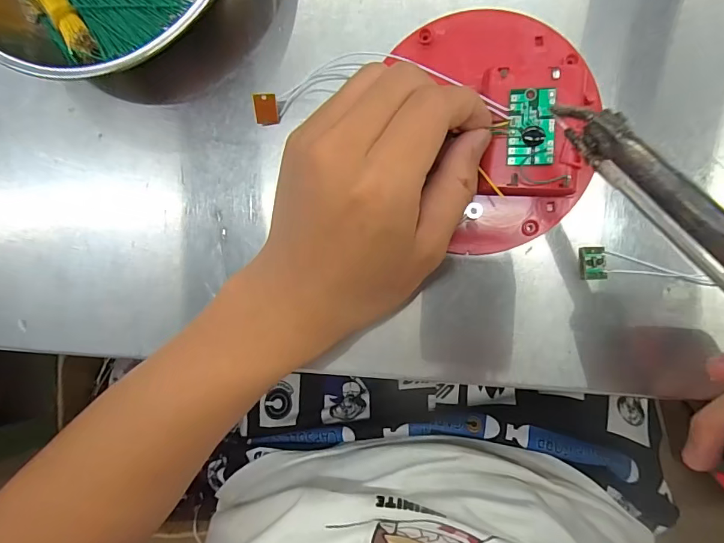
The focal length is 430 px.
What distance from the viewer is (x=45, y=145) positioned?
0.912 feet

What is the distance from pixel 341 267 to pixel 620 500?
0.34 meters

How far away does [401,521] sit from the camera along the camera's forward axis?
0.921 feet

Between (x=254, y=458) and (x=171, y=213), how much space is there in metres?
0.22

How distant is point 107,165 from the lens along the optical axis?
26.7cm

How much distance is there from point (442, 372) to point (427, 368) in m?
0.02

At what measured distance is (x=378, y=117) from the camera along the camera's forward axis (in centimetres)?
16.7

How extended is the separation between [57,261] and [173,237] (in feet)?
0.27

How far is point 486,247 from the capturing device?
22.6 cm

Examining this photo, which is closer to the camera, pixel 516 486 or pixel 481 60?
pixel 481 60

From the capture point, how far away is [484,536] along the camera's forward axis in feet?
0.89

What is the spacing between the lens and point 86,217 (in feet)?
0.88

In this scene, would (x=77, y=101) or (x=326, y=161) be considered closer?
(x=326, y=161)

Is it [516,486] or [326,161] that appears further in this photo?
[516,486]

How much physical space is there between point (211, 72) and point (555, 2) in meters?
0.21

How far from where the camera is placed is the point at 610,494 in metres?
0.35

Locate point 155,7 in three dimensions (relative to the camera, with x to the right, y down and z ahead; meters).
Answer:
(-0.117, -0.150, 0.253)

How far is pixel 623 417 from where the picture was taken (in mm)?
351

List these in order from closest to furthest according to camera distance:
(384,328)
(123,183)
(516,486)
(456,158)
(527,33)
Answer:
1. (456,158)
2. (527,33)
3. (123,183)
4. (516,486)
5. (384,328)

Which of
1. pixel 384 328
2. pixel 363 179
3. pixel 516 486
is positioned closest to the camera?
pixel 363 179

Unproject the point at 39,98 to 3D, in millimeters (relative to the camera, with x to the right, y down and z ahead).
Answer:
(-195, -105, 273)

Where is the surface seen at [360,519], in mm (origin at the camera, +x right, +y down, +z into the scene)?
(0, 160, 277)

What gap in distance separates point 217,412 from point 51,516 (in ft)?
0.35
